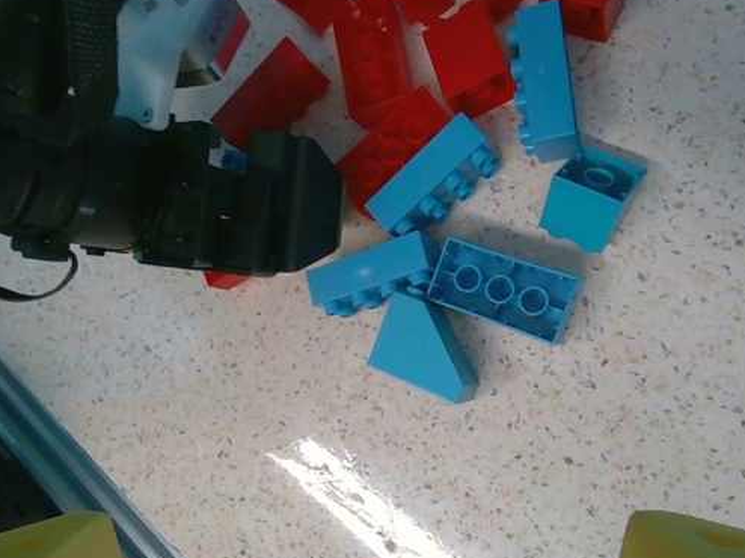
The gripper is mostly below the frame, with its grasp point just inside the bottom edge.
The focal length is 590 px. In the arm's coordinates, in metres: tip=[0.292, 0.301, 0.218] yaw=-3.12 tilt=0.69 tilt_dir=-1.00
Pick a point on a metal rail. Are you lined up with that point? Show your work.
Metal rail: pixel (58, 468)
Where the gripper would land if lowered vertically: (537, 437)
Offset right in the picture ≈ -0.324 m
Offset up in the picture ≈ -0.028 m
Picture right, in the arm's axes = (cos(yaw), sin(yaw)) = (cos(-3.12), sin(-3.12)) = (-1.000, -0.022)
Picture up, in the arm's axes = (-sin(yaw), cos(yaw)) = (0.022, -1.000)
Move = offset right · picture right + offset up · picture up = -0.324 · (-1.000, -0.022) + (-0.028) · (0.022, -1.000) = (0.323, 0.035) m
Goal = tip + move = (0.292, 0.301) + (0.323, 0.035) = (0.615, 0.336) m
Distance to move = √(0.323² + 0.035²) = 0.325 m
Lined up (within 0.02 m)? 0.325 ≥ 0.02, so no
